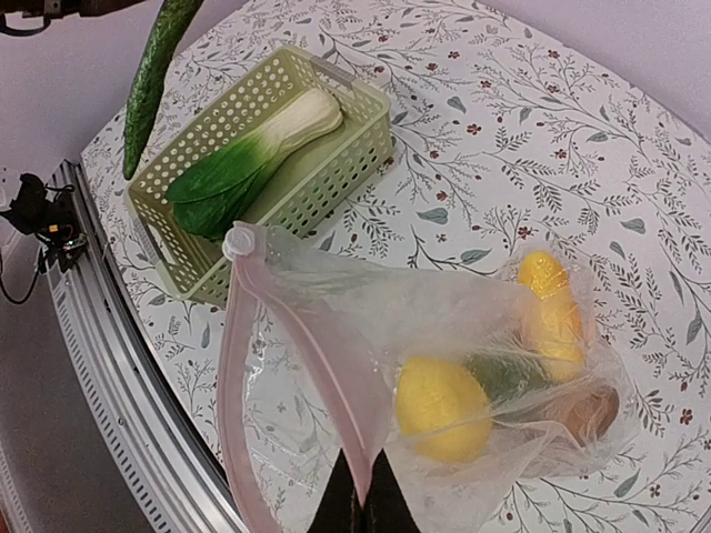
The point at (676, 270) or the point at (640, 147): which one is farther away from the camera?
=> The more distant is the point at (640, 147).
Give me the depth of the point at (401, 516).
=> It's roughly 6.1 cm from the lens.
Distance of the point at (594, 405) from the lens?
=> Depth: 26.7 cm.
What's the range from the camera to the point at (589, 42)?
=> Close to 40.7 cm.
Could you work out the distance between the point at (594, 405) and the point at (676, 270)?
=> About 18.0 cm.
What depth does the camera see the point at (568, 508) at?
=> Close to 26.2 cm.
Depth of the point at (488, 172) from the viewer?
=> I'd estimate 39.3 cm.
